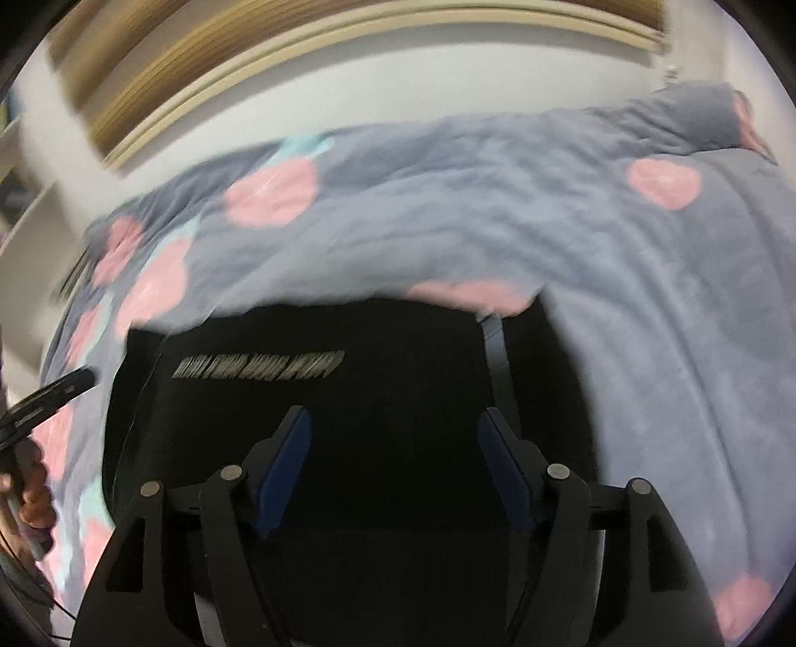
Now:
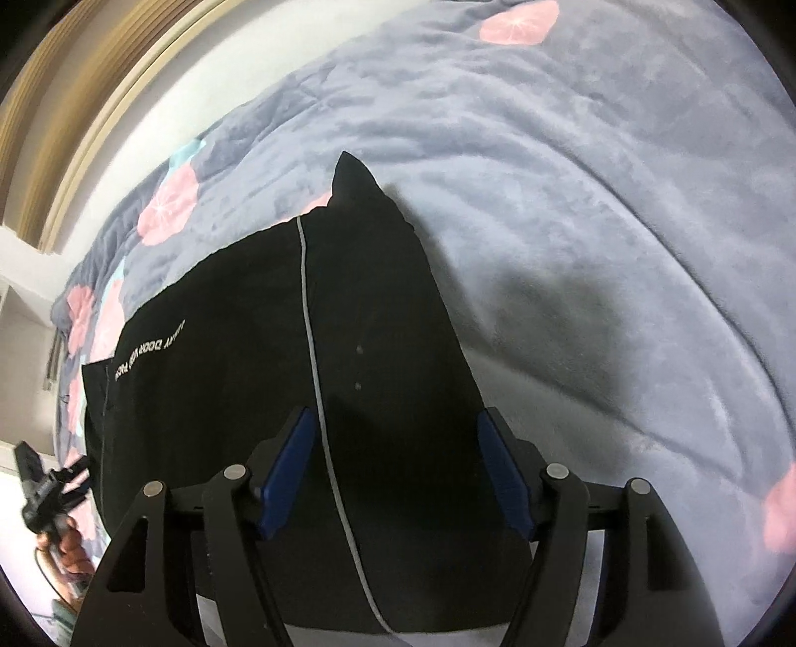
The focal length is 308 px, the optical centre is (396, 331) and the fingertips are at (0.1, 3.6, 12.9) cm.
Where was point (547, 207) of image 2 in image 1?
[653, 372]
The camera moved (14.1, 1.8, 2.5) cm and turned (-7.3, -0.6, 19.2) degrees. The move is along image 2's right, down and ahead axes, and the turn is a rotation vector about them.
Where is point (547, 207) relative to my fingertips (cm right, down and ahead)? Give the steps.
In image 1: (653, 372)
Lens distortion: too large to triangulate
Estimated depth ≈ 19.7 cm
Right of the camera ≈ 11.3 cm
Down from the camera ≈ -9.3 cm
From the fingertips = (right, down, depth) − fingertips = (11.3, -9.3, 19.7) − (0.1, 3.6, 12.9) = (11.2, -12.9, 6.8) cm
Between the fingers? no
